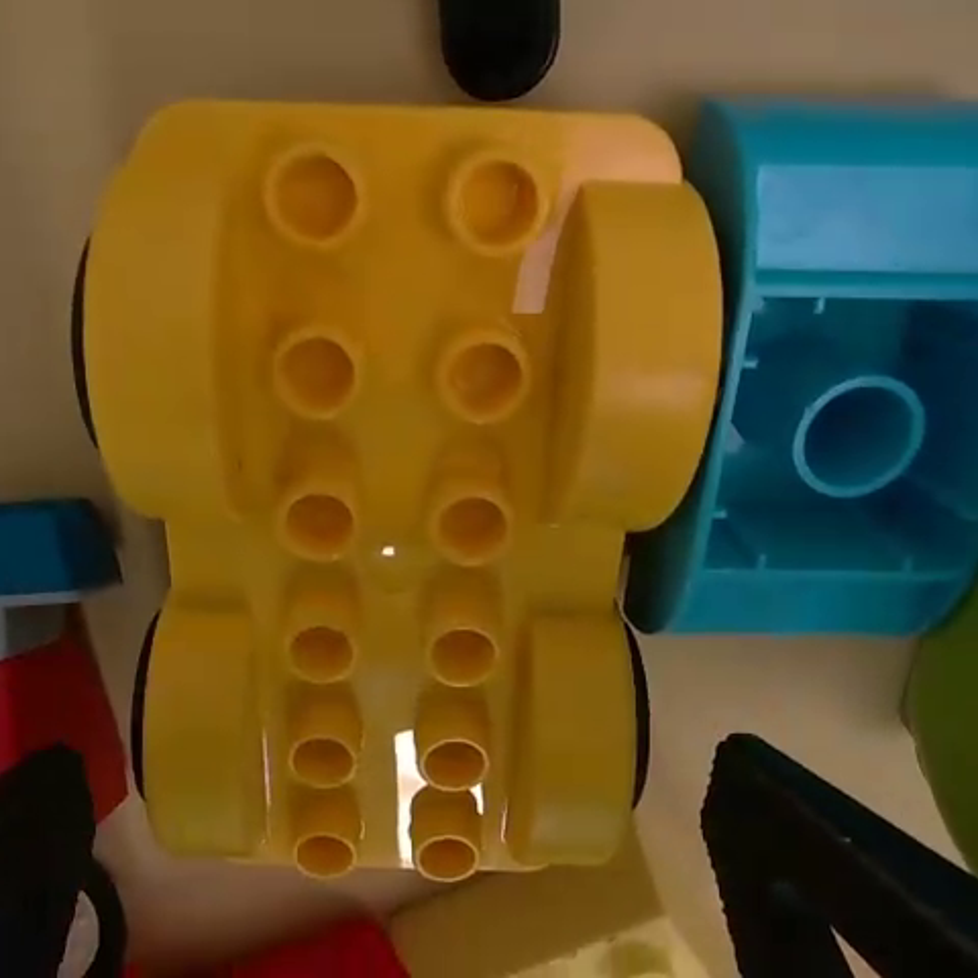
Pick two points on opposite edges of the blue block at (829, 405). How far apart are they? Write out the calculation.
Real span ≈ 6.0 cm
Endpoints: (825, 635), (835, 103)
Apparent span = √((835 − 825)² + (635 − 103)²) = 532 px
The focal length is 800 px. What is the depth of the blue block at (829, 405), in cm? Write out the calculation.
Depth = focal length × real span ÷ apparent span = 800 × 6.0 ÷ 532 = 9.0 cm
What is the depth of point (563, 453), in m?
0.08
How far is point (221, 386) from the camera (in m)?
0.08
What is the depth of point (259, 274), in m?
0.08
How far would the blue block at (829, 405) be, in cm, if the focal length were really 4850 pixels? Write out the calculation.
Depth = focal length × real span ÷ apparent span = 4850 × 6.0 ÷ 532 = 54.7 cm
